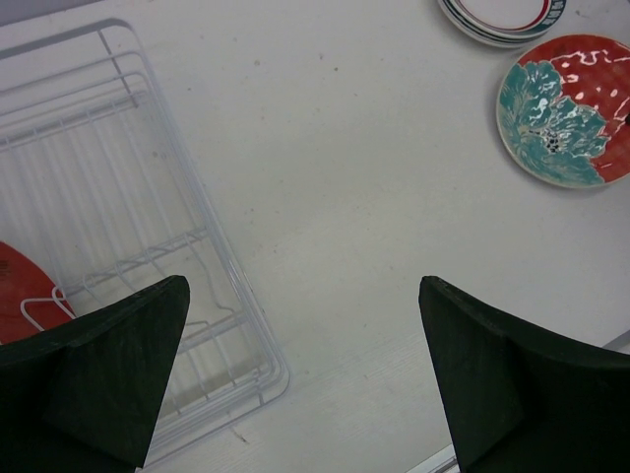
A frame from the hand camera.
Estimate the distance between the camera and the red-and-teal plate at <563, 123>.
~54 centimetres
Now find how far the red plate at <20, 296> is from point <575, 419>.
~42 centimetres
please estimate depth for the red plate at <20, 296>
~34 centimetres
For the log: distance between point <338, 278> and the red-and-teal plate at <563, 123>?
~39 centimetres
